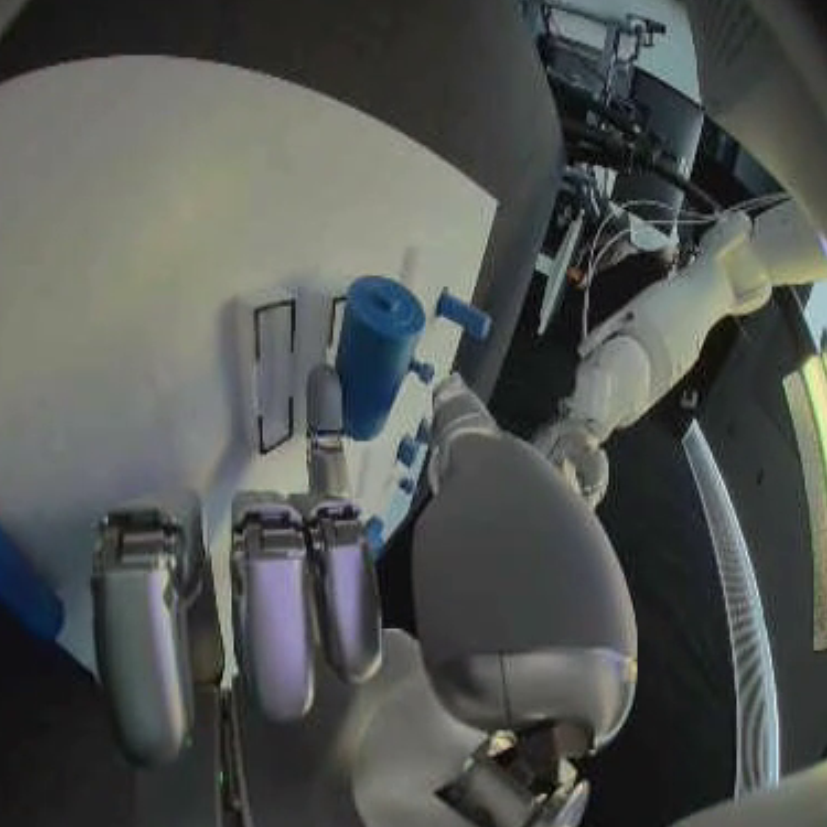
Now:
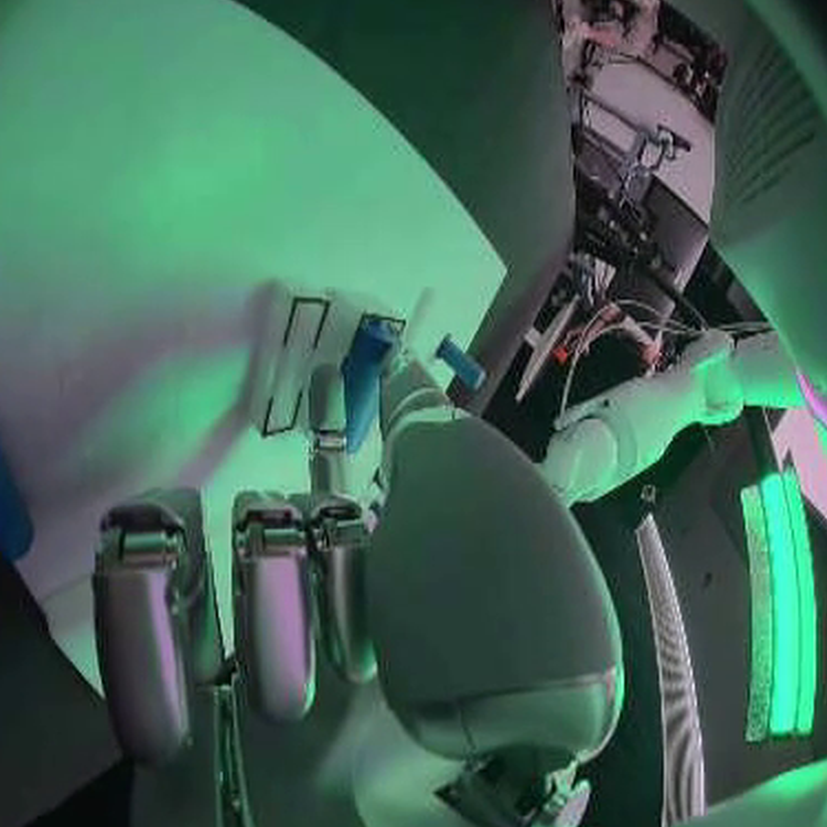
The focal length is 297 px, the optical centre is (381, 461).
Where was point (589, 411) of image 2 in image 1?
[613, 329]
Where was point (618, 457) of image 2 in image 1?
[651, 371]
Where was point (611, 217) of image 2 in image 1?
[601, 119]
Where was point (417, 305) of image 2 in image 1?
[403, 269]
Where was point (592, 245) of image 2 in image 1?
[587, 153]
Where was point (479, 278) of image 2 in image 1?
[469, 221]
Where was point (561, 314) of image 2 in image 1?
[569, 232]
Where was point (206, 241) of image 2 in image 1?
[153, 289]
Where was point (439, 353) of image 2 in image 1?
[439, 311]
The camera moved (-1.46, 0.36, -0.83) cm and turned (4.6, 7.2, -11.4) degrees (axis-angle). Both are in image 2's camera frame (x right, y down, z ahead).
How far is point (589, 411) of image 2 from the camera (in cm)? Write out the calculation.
Match in image 1: (613, 329)
Lens distortion: too large to triangulate
Estimated depth ≈ 36.4 cm
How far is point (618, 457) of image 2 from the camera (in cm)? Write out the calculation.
Match in image 1: (651, 371)
Lens distortion: too large to triangulate
Estimated depth ≈ 34.0 cm
